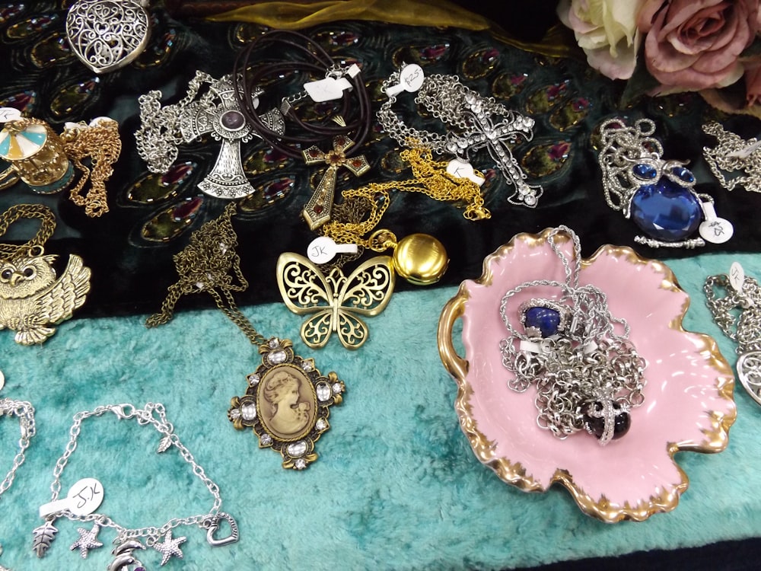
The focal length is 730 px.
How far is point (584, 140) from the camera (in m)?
0.492
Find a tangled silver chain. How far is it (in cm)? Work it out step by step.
Location: (574, 355)
Opposite edges: (549, 234), (601, 444)
Span in the image = √((601 − 549)² + (444 − 234)²) = 216 px
Actual span ≈ 11.7 cm
Distance from the camera = focal length × actual span / span in the image = 730 × 11.7 / 216 = 39.5 cm
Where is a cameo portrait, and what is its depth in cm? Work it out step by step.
Location: (287, 403)
Opposite edges: (281, 339), (293, 468)
Span in the image = √((293 − 281)² + (468 − 339)²) = 130 px
Actual span ≈ 7.2 cm
Distance from the camera = focal length × actual span / span in the image = 730 × 7.2 / 130 = 40.4 cm
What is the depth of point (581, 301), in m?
0.396
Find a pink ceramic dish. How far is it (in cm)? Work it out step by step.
Location: (580, 457)
Opposite edges: (456, 295), (719, 451)
Span in the image = √((719 − 456)² + (451 − 295)²) = 306 px
Actual span ≈ 15.8 cm
Distance from the camera = focal length × actual span / span in the image = 730 × 15.8 / 306 = 37.7 cm
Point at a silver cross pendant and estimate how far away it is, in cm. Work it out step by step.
Location: (227, 132)
Opposite edges: (217, 80), (232, 197)
Span in the image = √((232 − 217)² + (197 − 80)²) = 118 px
Actual span ≈ 7.8 cm
Distance from the camera = focal length × actual span / span in the image = 730 × 7.8 / 118 = 48.3 cm
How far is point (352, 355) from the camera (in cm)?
42.5
